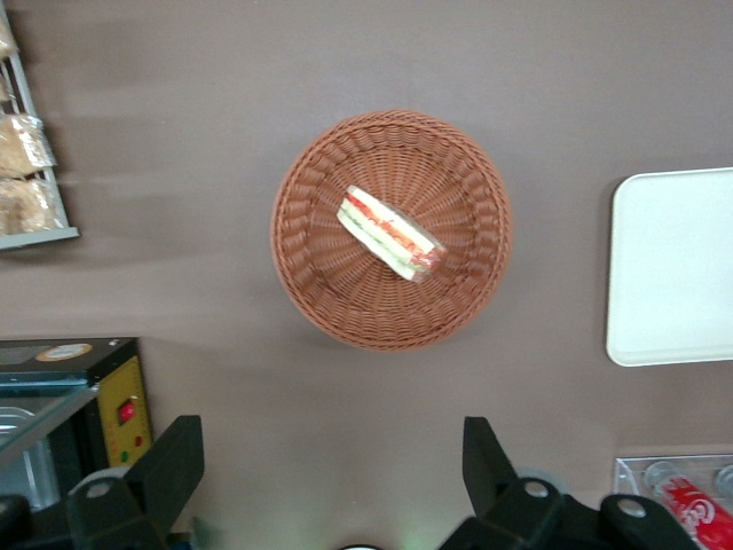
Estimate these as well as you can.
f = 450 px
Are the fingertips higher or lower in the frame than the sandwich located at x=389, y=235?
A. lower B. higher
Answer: A
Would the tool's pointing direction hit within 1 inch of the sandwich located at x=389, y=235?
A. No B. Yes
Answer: A
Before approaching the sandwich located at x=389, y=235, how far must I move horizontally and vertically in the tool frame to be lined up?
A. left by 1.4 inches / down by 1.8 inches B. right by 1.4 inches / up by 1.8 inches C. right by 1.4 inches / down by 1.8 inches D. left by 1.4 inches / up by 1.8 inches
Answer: B
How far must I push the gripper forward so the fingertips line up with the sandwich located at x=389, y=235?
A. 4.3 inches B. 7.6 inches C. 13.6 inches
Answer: C
